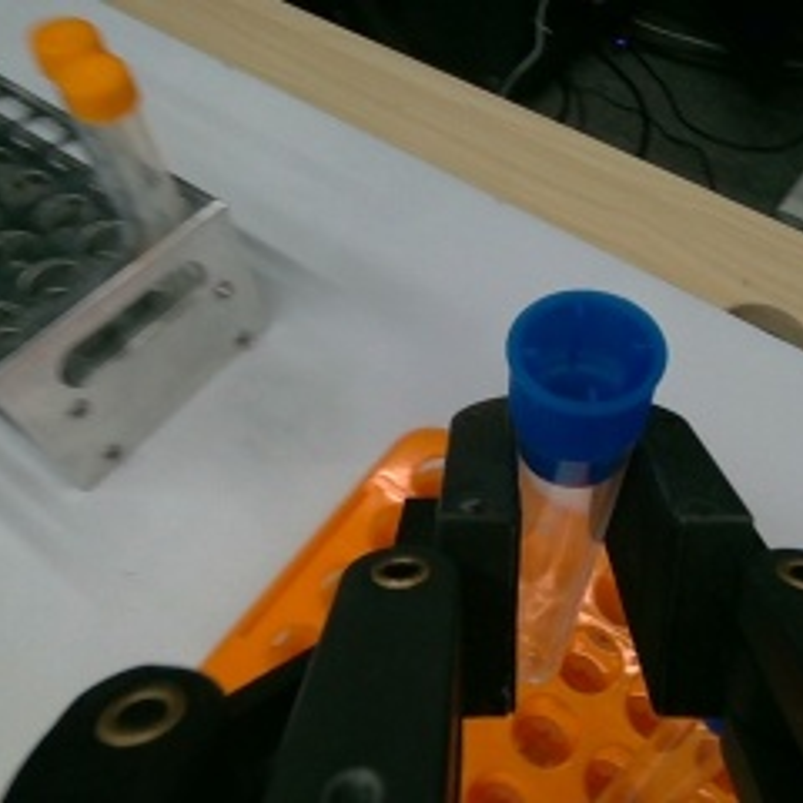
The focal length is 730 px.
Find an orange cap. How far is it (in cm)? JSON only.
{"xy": [92, 78], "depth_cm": 21.7}
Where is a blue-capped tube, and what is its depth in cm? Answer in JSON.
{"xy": [583, 339], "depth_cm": 8.3}
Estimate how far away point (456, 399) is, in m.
0.308
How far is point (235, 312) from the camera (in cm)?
30.3
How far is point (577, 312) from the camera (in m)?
0.081
